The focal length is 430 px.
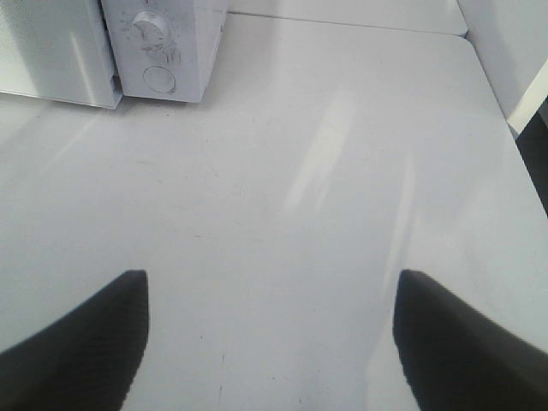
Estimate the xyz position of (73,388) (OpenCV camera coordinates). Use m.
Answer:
(-0.035, 0.035, 0.076)

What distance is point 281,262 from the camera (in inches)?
15.76

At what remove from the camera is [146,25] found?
42.2cm

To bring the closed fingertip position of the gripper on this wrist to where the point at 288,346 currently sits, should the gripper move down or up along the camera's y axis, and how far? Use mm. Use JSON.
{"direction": "down", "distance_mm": 97}

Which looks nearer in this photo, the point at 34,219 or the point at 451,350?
the point at 451,350

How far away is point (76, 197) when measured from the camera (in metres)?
0.434

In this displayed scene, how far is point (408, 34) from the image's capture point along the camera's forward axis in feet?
2.236

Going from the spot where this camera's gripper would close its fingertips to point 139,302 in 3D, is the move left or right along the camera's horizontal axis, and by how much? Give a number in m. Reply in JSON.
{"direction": "left", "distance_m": 0.034}

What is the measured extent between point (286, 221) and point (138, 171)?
16.9 centimetres

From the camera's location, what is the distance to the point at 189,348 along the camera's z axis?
0.346 metres

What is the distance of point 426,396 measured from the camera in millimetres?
102

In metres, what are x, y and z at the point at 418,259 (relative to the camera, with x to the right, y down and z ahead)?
(0.139, 0.068, 0.412)

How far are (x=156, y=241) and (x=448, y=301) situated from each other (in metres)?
0.345

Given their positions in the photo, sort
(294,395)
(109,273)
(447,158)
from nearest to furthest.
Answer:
(294,395) → (109,273) → (447,158)

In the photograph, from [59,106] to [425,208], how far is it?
1.442ft

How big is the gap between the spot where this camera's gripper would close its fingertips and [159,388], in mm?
253

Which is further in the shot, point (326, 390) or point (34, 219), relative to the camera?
point (34, 219)

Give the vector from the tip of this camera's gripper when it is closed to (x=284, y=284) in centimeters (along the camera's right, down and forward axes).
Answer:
(1.0, 5.5, 26.5)

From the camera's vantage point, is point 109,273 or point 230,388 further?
point 109,273

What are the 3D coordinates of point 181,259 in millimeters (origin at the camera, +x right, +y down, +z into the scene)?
(-86, 65, 397)

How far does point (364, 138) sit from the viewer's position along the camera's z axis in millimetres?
520

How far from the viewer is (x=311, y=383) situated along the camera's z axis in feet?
1.096

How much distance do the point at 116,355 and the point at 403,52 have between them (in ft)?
2.120

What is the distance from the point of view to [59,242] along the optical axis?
399 mm

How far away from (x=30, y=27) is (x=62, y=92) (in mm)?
85

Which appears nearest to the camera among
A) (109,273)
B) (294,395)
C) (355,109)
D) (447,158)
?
(294,395)

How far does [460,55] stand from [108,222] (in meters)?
0.557
